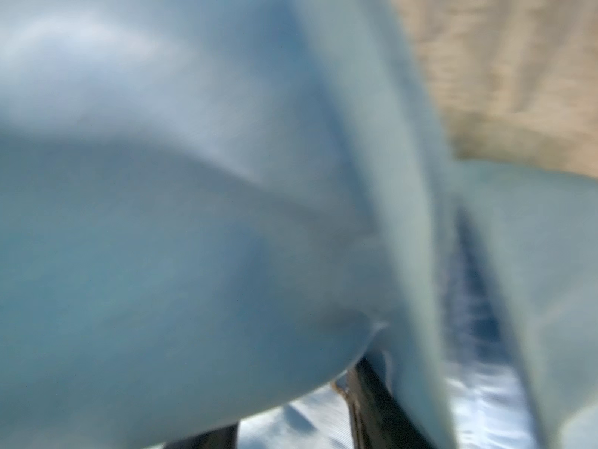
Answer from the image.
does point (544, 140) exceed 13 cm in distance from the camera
No
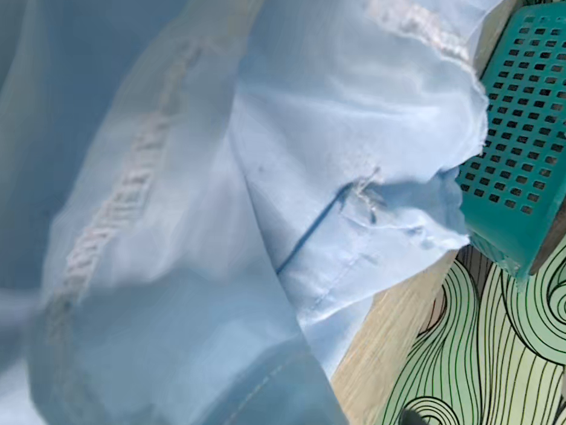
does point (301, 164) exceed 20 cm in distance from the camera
No
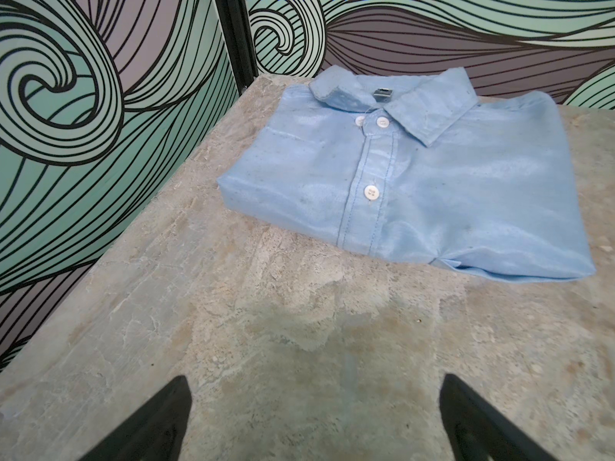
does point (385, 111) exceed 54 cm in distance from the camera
No
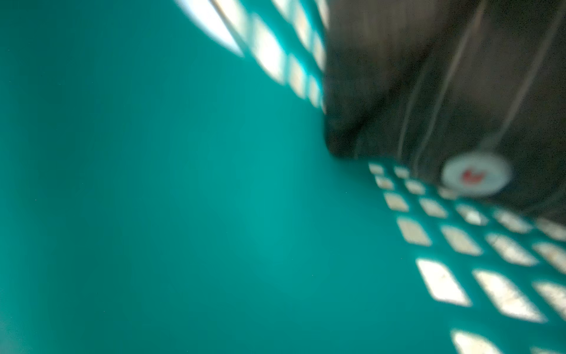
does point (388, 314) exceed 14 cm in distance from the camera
No
